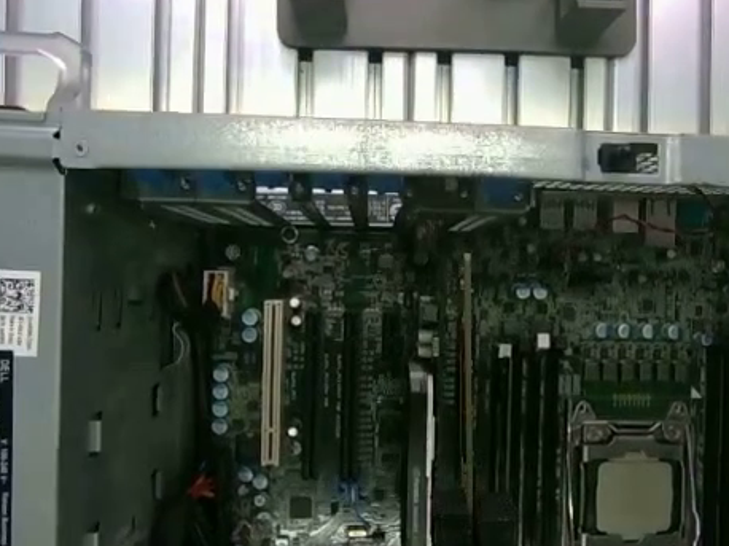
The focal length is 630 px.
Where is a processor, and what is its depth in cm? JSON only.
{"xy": [631, 497], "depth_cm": 34.5}
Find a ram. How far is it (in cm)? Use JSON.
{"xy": [465, 365], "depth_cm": 34.2}
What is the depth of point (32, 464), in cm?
18.6
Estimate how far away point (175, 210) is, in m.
0.257
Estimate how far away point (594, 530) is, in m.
0.346
